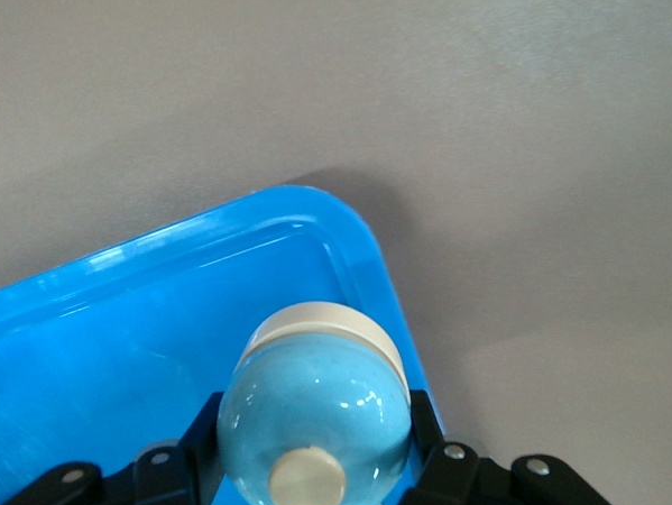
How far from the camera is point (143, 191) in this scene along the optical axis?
20.6cm

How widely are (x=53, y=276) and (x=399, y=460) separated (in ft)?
0.513

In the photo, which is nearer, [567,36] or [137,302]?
[567,36]

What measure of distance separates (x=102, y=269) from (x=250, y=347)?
0.285 feet

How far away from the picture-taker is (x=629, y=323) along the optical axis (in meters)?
0.200

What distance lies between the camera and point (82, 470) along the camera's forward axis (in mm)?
106

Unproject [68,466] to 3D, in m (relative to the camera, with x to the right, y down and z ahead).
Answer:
(-0.065, 0.052, 0.107)

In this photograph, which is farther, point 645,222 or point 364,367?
point 645,222

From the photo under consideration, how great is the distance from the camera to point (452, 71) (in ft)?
0.589

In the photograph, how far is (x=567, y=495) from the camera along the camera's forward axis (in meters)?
0.093

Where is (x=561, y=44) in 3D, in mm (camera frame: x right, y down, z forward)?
(92, -85, 173)

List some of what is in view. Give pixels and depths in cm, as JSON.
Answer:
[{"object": "pale blue bell", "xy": [312, 412], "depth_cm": 11.2}]

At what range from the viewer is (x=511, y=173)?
188mm

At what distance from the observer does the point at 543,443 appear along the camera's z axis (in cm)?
22.1

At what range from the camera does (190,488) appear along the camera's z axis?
96mm

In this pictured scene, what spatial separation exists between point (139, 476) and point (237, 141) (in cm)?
13.8

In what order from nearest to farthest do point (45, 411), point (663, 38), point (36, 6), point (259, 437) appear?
point (259, 437)
point (663, 38)
point (36, 6)
point (45, 411)

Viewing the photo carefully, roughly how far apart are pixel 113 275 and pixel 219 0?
123 mm
